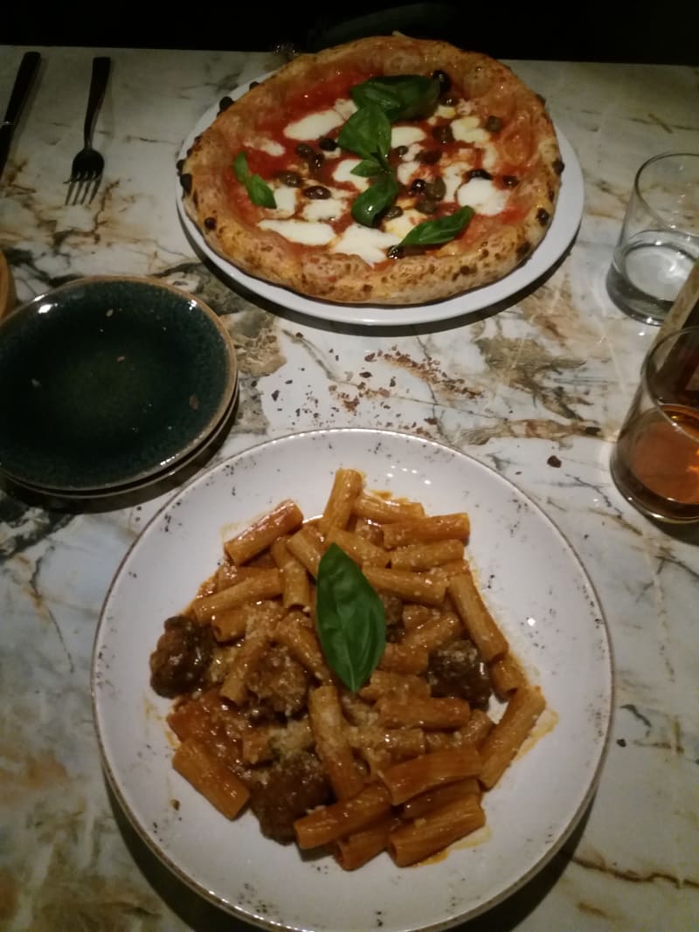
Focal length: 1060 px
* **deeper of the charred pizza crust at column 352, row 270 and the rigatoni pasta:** The charred pizza crust.
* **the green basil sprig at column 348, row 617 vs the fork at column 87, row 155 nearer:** The green basil sprig.
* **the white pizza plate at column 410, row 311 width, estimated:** 255 mm.
